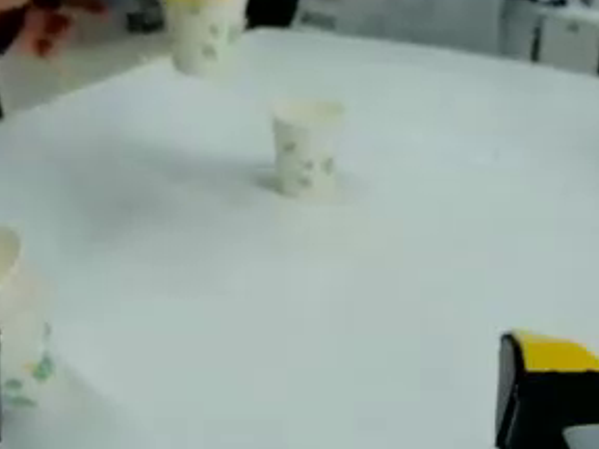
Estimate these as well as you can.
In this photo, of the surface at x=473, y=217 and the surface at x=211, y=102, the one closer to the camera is the surface at x=473, y=217.
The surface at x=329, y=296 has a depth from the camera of 31.5 centimetres.
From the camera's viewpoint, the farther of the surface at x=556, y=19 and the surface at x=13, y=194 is the surface at x=556, y=19.
